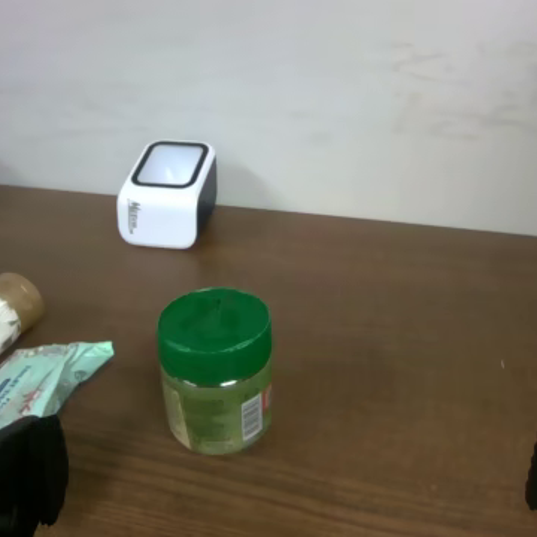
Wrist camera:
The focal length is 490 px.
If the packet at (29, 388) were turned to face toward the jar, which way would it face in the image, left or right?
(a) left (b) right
b
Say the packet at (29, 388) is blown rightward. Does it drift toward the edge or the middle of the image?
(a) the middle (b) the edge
a
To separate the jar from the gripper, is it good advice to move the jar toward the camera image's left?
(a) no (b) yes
b
